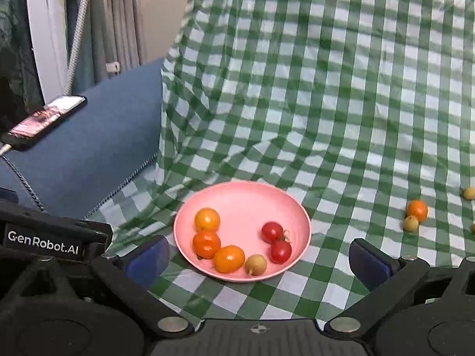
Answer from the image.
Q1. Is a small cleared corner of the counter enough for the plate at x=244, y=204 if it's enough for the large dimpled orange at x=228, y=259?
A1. No

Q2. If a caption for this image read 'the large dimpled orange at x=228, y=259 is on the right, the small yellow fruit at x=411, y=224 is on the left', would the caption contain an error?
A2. Yes

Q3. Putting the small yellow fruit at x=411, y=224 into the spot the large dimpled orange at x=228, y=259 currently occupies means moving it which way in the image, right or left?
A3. Left

